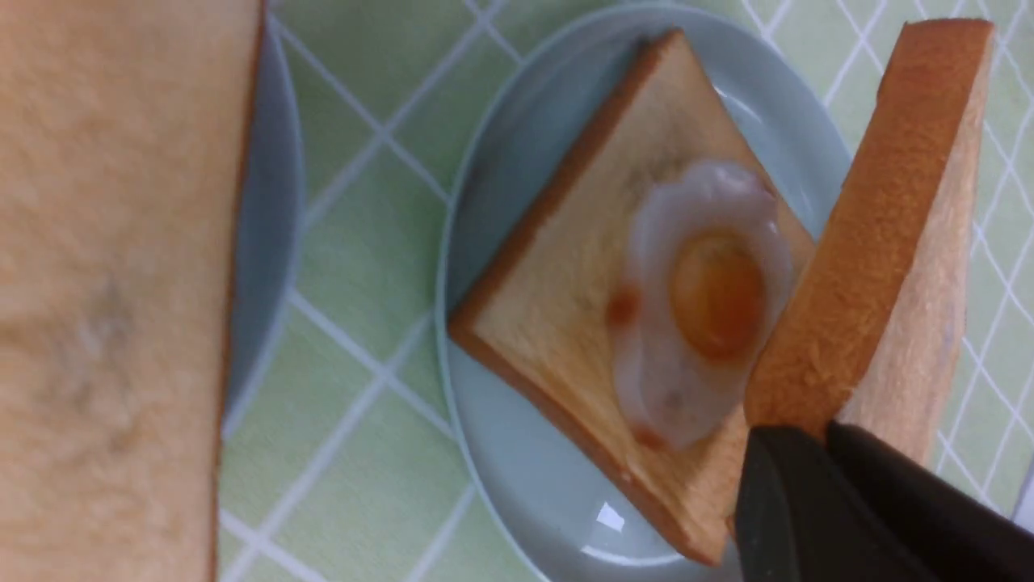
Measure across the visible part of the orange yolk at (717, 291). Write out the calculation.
Real span ≈ 4.1 cm
Edge pixels: (715, 231), (721, 366)
Span in pixels = √((721 − 715)² + (366 − 231)²) = 135 px
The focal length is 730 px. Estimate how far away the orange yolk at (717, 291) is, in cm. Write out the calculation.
Distance from the camera = focal length × real span / span in pixels = 730 × 4.1 / 135 = 22.2 cm
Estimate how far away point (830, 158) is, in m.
0.27
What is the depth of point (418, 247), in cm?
19.5
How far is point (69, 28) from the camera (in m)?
0.12
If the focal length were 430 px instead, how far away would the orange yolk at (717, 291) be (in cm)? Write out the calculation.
Distance from the camera = focal length × real span / span in pixels = 430 × 4.1 / 135 = 13.1 cm
